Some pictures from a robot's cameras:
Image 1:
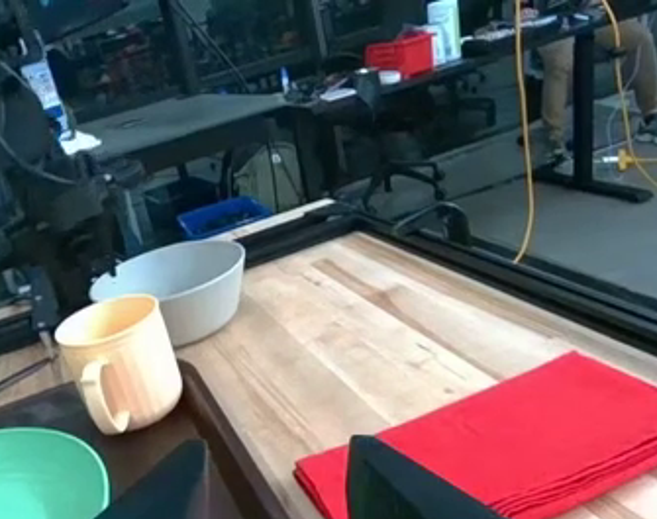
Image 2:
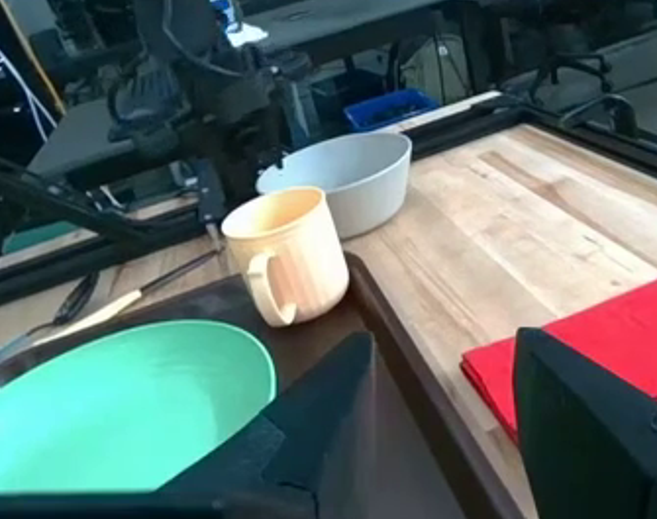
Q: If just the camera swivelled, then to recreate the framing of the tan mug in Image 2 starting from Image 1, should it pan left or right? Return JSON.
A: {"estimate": "left"}
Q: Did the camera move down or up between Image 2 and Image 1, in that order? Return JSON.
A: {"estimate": "up"}
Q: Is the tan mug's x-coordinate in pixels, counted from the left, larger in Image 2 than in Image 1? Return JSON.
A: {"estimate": "yes"}
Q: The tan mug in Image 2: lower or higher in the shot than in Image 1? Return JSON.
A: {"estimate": "higher"}
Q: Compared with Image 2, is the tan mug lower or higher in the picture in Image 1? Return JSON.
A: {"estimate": "lower"}
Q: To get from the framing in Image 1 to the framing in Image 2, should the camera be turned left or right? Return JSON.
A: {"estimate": "left"}
